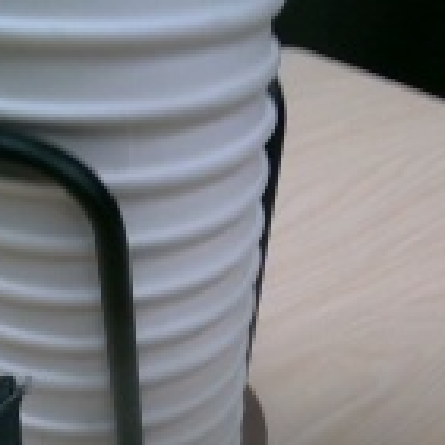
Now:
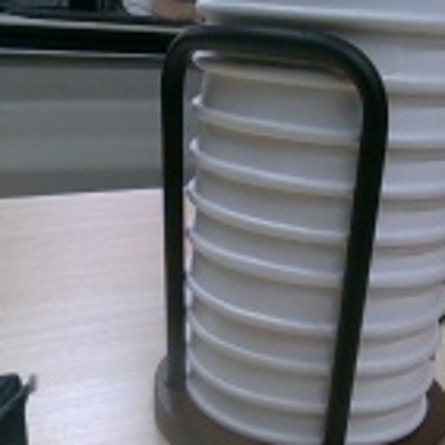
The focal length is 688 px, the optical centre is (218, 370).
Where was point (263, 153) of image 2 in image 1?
out of view
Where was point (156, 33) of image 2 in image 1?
out of view
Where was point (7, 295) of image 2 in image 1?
out of view
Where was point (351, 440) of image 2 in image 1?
out of view
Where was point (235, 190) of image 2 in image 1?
out of view
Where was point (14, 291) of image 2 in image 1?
out of view
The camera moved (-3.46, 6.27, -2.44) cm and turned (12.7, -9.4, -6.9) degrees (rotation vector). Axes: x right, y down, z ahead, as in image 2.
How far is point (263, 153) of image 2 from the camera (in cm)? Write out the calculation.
Same point in image 1: out of view, so can't triangulate
Depth ≈ 18.1 cm
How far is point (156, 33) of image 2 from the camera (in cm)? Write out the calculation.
Same point in image 1: out of view, so can't triangulate
Depth ≈ 151.6 cm
